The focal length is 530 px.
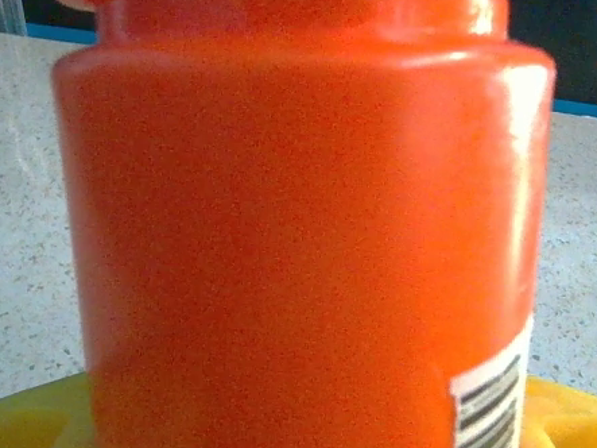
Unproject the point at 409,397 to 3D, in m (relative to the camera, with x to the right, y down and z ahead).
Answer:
(0.011, 0.017, 0.051)

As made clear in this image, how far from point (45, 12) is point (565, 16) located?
59.2cm

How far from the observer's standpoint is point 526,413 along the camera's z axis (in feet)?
0.23

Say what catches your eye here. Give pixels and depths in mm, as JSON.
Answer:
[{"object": "bottle", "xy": [299, 253], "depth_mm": 47}]

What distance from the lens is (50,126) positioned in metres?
0.42

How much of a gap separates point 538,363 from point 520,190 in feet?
0.84

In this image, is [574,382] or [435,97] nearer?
[435,97]

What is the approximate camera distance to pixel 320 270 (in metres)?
0.05

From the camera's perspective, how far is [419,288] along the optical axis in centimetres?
4.9

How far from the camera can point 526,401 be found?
0.242 ft

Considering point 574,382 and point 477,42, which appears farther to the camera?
point 574,382

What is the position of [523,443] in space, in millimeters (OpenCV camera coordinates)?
(28, 27, 65)

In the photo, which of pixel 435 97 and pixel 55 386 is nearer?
pixel 435 97

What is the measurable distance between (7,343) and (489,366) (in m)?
0.26

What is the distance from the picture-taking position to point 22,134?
0.40m

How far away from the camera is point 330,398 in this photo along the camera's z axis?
50 millimetres

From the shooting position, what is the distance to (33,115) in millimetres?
427

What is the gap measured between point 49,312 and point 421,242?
0.26m
